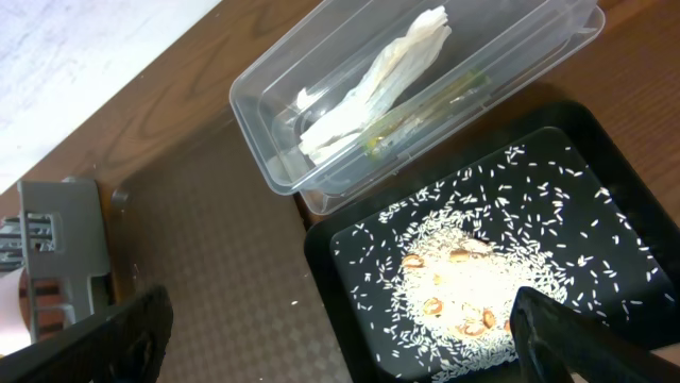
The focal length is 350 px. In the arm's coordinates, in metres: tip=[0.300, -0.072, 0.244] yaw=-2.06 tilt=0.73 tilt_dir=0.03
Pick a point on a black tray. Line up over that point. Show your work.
Black tray: at (560, 131)
Where the gripper would land: (446, 274)
Gap right in the picture ≈ 0.101 m
Gap up in the picture ≈ 0.123 m
Picture right, in the arm's axes = (cos(yaw), sin(yaw)) = (cos(-2.06), sin(-2.06)) = (-0.470, -0.883)
Picture up, in the arm's axes = (-sin(yaw), cos(yaw)) = (0.883, -0.470)
Move = gap right × picture right + gap up × picture up = 0.101 × (-0.470, -0.883) + 0.123 × (0.883, -0.470) = (0.061, -0.147) m
New position = tip + move = (0.300, -0.072) + (0.061, -0.147) = (0.361, -0.219) m
Distance to move = √(0.061² + (-0.147)²) = 0.159 m
Lined up to begin with (within 0.02 m)? 0.159 ≥ 0.02, so no
